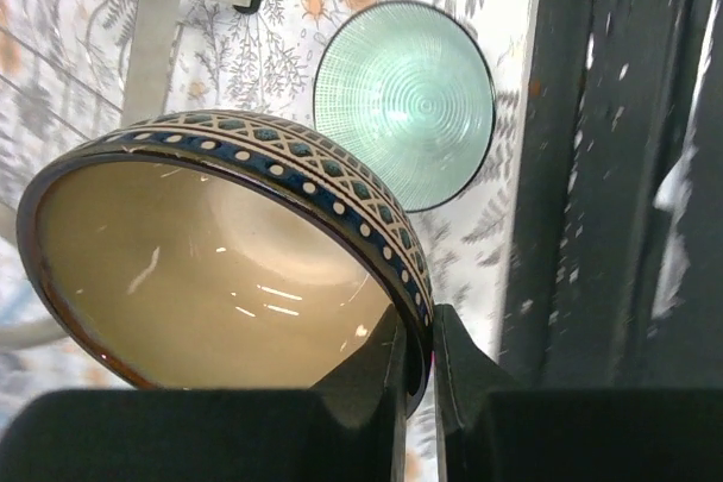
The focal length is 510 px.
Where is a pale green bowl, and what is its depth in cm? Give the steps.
Pixel: (403, 83)
Edge pixels: (337, 31), (482, 162)
Size in the image = sqrt((482 - 337)^2 + (162 - 31)^2) = 195 px
Physical size: about 11.0 cm
Distance = focal length * physical size / size in the image = 510 * 11.0 / 195 = 28.8 cm
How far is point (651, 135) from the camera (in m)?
0.282
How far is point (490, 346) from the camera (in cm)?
36.1
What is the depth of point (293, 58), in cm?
36.6
